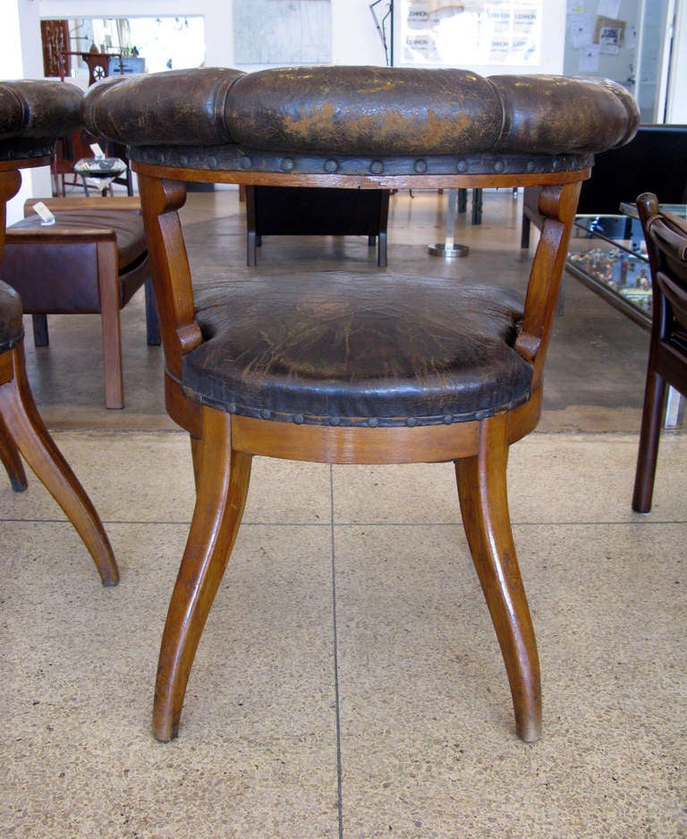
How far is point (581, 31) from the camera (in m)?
9.742
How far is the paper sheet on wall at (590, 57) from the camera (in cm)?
986.7
